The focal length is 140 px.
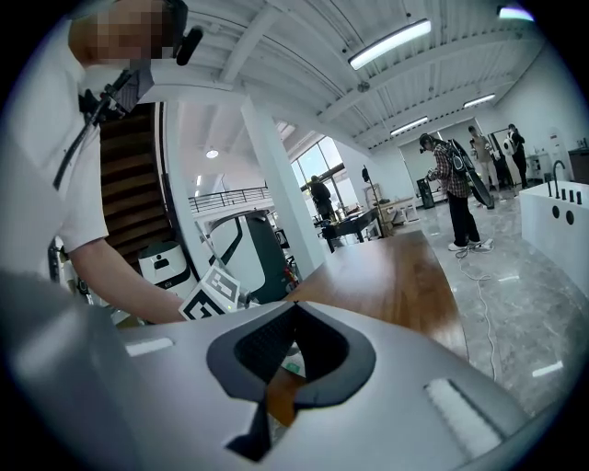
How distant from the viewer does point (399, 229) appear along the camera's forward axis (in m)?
3.023

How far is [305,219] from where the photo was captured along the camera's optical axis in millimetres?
1307

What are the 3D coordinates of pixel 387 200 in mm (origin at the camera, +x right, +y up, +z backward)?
(2536, 932, -3359)

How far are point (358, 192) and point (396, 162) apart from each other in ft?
6.561

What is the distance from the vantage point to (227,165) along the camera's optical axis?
6.162m

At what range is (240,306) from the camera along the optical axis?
197mm

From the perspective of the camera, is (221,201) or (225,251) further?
(221,201)

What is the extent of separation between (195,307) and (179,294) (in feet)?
5.228

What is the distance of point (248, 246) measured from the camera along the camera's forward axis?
54.01 inches

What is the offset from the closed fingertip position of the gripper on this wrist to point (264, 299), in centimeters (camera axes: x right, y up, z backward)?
(-31.1, -62.2, -123.0)

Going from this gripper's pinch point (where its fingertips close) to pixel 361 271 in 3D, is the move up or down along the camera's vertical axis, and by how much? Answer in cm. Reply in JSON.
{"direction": "down", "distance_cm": 11.4}

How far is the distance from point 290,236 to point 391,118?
417.6 centimetres

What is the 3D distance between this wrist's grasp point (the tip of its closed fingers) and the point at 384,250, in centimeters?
74.1

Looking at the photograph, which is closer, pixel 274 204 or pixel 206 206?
pixel 274 204

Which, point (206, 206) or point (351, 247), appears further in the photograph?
point (206, 206)

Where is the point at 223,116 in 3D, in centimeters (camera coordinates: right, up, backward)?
(-239.1, 389.3, -347.1)

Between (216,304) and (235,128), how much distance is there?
20.433 ft

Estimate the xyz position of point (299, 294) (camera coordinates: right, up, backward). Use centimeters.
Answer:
(1.8, -26.9, -58.4)

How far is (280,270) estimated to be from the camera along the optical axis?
4.925ft

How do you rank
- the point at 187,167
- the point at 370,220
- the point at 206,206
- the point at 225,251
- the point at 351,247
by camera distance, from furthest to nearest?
the point at 206,206
the point at 187,167
the point at 370,220
the point at 225,251
the point at 351,247

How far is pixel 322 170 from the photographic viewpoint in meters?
6.647

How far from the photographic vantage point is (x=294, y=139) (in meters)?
5.990

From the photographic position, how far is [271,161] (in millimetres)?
1238

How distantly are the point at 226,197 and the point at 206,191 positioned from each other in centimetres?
116.2

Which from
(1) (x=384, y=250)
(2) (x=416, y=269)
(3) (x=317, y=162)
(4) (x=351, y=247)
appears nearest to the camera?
(2) (x=416, y=269)

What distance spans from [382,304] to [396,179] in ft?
19.272

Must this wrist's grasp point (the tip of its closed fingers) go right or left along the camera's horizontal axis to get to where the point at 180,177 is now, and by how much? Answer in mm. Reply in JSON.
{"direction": "left", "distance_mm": 879}
